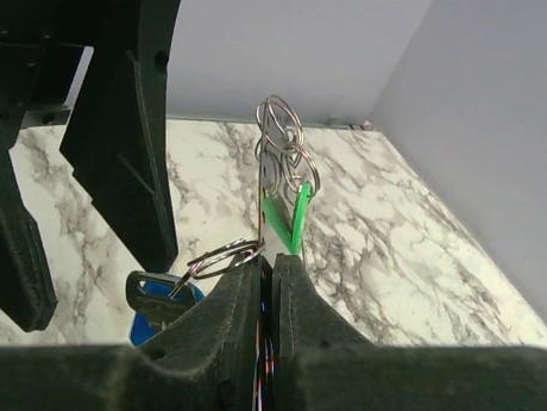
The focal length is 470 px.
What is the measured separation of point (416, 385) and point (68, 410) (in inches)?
0.93

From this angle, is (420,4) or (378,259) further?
(420,4)

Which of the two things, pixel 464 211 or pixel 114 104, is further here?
pixel 464 211

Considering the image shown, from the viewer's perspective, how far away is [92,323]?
448 mm

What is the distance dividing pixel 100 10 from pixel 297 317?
145mm

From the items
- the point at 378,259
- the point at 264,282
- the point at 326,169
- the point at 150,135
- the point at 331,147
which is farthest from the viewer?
the point at 331,147

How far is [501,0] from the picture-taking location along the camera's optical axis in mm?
735

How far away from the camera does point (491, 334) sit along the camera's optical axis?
0.634 m

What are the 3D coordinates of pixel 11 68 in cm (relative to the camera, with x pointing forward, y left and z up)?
(16.8, 9.3, 4.9)

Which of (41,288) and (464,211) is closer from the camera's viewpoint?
(41,288)

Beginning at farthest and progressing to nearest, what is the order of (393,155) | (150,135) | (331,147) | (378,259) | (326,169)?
(393,155) > (331,147) > (326,169) > (378,259) > (150,135)

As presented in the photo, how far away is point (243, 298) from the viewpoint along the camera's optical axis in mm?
104

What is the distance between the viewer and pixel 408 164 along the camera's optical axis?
916 mm

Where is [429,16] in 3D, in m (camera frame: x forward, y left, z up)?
(0.858, -0.293, 0.354)

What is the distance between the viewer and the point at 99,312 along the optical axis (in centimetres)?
45.9

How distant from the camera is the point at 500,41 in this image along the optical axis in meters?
0.742

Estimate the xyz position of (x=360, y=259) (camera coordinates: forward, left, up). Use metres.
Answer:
(0.652, -0.123, -0.075)

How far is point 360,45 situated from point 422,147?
226 millimetres

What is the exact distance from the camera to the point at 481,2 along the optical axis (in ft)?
2.517

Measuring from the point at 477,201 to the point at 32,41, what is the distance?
77.1 cm

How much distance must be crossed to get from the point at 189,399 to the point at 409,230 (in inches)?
28.79

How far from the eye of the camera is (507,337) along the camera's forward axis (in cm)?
63.9

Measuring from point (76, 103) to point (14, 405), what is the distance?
0.588ft
